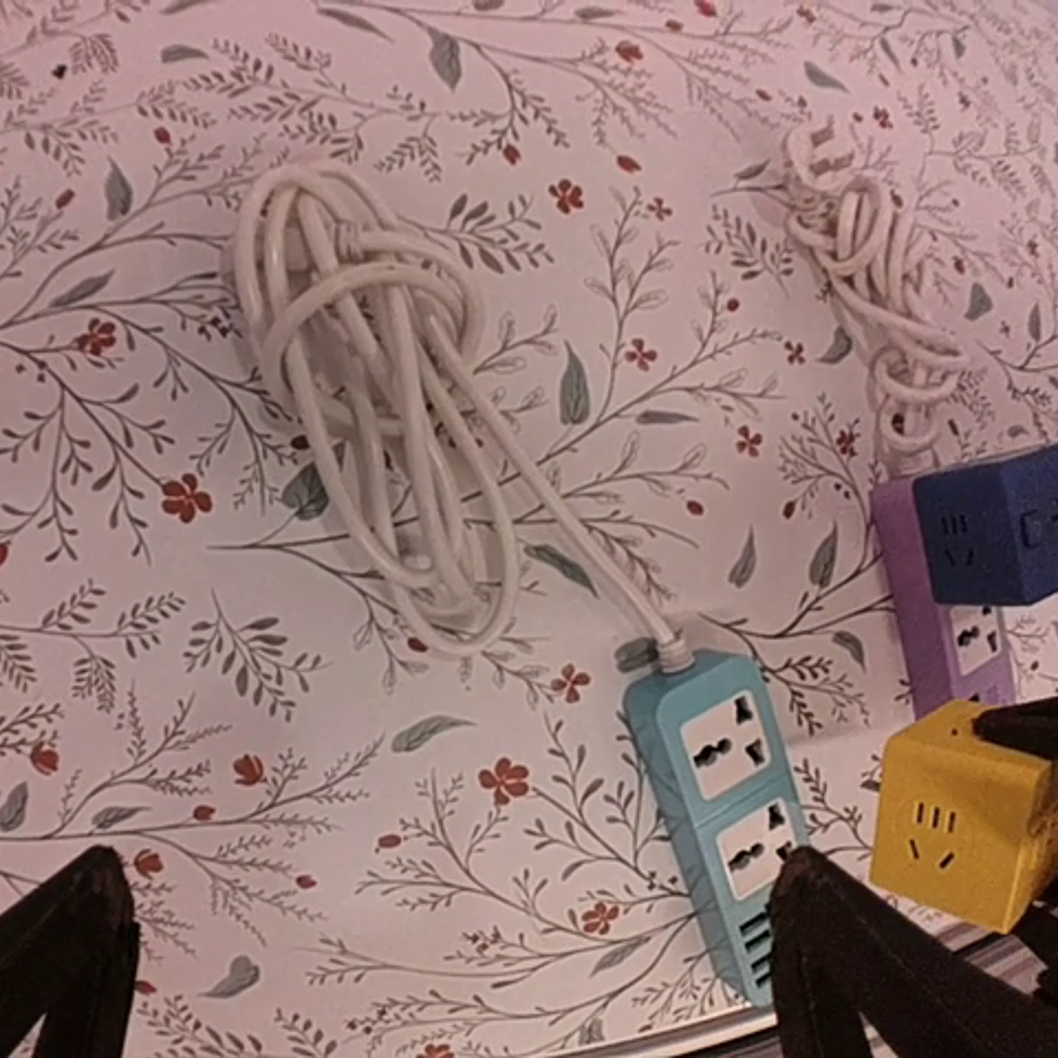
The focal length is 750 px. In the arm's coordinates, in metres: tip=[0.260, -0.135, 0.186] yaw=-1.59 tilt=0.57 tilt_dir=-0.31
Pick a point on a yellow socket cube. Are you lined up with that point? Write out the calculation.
Yellow socket cube: pixel (973, 814)
Where the gripper would land: (362, 711)
Offset right in the image ≈ 0.178 m
Offset up in the image ≈ -0.030 m
Image right, in the arm's axes = (cos(yaw), sin(yaw)) = (cos(-1.59), sin(-1.59)) = (-0.019, -1.000)
Image up, in the arm's axes = (-sin(yaw), cos(yaw)) = (1.000, -0.019)
Move = offset right · image right + offset up · image up = 0.178 · (-0.019, -1.000) + (-0.030) · (1.000, -0.019) = (-0.033, -0.177) m
Target = tip + move = (0.260, -0.135) + (-0.033, -0.177) = (0.227, -0.312) m
Length of the move = √((-0.033)² + (-0.177)²) = 0.180 m
Lined up (within 0.02 m)? 0.180 ≥ 0.02, so no
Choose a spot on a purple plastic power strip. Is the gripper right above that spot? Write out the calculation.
Purple plastic power strip: pixel (953, 644)
Where the gripper would land: (362, 711)
Offset right in the image ≈ 0.264 m
Offset up in the image ≈ 0.016 m
Image right, in the arm's axes = (cos(yaw), sin(yaw)) = (cos(-1.59), sin(-1.59)) = (-0.019, -1.000)
Image up, in the arm's axes = (-sin(yaw), cos(yaw)) = (1.000, -0.019)
Move = offset right · image right + offset up · image up = 0.264 · (-0.019, -1.000) + 0.016 · (1.000, -0.019) = (0.011, -0.264) m
Target = tip + move = (0.260, -0.135) + (0.011, -0.264) = (0.271, -0.399) m
Length of the move = √(0.011² + (-0.264)²) = 0.264 m
Lined up (within 0.02 m)? 0.264 ≥ 0.02, so no
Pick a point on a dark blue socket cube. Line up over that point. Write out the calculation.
Dark blue socket cube: pixel (1008, 523)
Where the gripper would land: (362, 711)
Offset right in the image ≈ 0.238 m
Offset up in the image ≈ 0.067 m
Image right, in the arm's axes = (cos(yaw), sin(yaw)) = (cos(-1.59), sin(-1.59)) = (-0.019, -1.000)
Image up, in the arm's axes = (-sin(yaw), cos(yaw)) = (1.000, -0.019)
Move = offset right · image right + offset up · image up = 0.238 · (-0.019, -1.000) + 0.067 · (1.000, -0.019) = (0.062, -0.239) m
Target = tip + move = (0.260, -0.135) + (0.062, -0.239) = (0.322, -0.374) m
Length of the move = √(0.062² + (-0.239)²) = 0.247 m
Lined up before moving (within 0.02 m)? 0.247 ≥ 0.02, so no
